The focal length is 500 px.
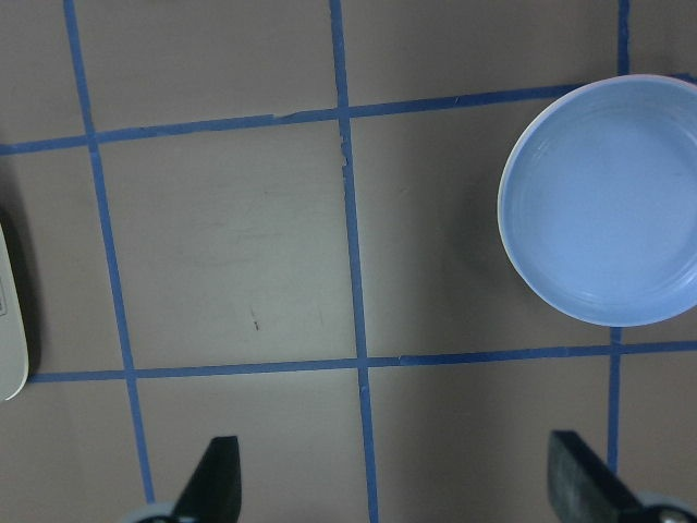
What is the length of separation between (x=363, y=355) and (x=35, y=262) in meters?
0.34

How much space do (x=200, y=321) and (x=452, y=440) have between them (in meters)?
0.28

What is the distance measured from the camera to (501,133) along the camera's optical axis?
450mm

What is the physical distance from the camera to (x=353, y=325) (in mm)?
497

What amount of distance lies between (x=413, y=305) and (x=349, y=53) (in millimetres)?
238

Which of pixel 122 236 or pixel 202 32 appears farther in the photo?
pixel 122 236

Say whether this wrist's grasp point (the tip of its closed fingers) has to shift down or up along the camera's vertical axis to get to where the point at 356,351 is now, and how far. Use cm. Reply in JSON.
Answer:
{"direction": "down", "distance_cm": 3.0}

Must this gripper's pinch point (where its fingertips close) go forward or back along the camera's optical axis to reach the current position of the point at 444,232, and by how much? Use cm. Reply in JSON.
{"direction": "forward", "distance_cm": 31.2}

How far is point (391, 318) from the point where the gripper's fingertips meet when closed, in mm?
334

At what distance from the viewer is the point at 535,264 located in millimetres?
456

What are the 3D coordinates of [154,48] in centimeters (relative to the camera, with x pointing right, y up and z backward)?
(-18.0, 19.6, -46.1)

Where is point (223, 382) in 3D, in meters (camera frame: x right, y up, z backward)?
(-0.131, -0.123, -0.520)

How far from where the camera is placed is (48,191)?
19.50 inches

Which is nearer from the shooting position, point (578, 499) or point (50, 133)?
point (578, 499)

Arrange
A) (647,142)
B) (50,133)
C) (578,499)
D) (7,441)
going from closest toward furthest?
(578,499), (647,142), (50,133), (7,441)

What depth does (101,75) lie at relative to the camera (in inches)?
18.48

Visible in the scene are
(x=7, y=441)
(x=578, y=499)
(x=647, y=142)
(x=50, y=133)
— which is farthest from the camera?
(x=7, y=441)

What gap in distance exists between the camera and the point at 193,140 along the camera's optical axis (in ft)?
1.55

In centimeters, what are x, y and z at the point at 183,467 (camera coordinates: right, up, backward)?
(-18.1, -22.0, -54.3)

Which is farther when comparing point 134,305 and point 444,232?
point 134,305

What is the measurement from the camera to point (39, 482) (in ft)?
1.84

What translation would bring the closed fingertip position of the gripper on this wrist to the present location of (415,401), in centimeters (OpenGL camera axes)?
(5.2, -8.1, -34.7)

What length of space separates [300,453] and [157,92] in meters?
0.38

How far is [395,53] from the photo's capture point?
445 millimetres

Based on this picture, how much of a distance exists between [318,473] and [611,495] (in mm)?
461

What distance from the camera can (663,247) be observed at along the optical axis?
0.45 m

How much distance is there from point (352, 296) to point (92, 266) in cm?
26.3
